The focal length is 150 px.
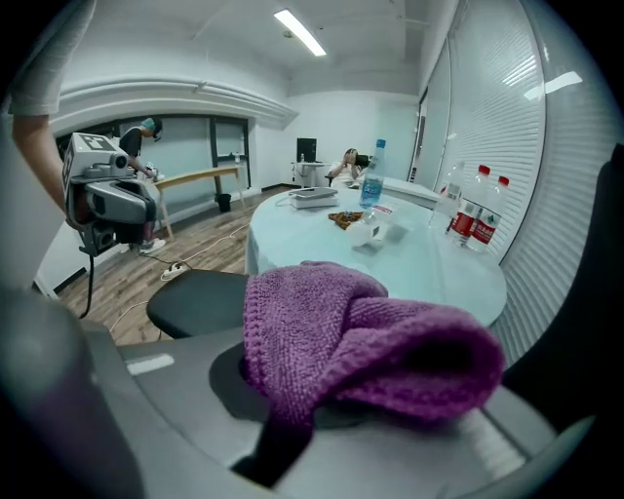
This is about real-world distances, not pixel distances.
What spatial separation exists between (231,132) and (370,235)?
3865 mm

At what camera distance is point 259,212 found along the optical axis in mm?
397

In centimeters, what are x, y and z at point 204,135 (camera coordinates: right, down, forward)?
(-207.7, -211.2, 212.4)

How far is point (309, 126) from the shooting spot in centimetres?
305.8

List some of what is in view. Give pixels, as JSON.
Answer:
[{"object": "cloth", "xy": [361, 341]}]

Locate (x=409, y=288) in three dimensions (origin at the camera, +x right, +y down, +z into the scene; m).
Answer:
(0.147, 0.067, 0.187)

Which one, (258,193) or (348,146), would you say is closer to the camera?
(348,146)

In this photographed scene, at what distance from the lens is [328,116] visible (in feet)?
9.07

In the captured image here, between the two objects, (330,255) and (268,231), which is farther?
(268,231)

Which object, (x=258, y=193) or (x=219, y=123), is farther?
(x=258, y=193)

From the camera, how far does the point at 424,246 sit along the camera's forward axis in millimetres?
297

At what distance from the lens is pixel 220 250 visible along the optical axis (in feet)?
4.71

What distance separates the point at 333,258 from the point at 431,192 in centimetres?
116.2

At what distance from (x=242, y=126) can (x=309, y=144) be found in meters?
1.74

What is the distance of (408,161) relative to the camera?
8.260 ft

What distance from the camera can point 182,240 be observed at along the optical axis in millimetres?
1555

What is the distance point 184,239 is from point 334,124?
3668 mm

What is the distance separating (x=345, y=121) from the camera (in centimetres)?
267.2
